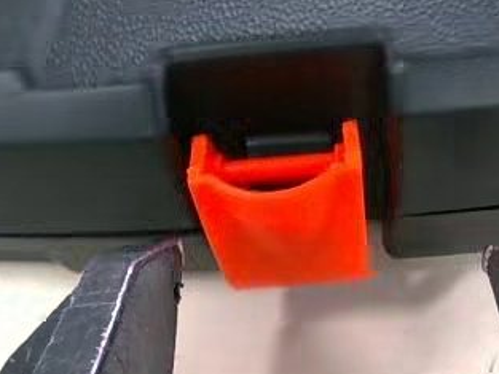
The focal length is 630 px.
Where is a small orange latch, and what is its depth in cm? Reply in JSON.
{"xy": [281, 220], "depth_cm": 10.1}
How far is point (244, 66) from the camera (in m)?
0.10
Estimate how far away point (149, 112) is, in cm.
9.8
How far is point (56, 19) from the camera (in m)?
0.11
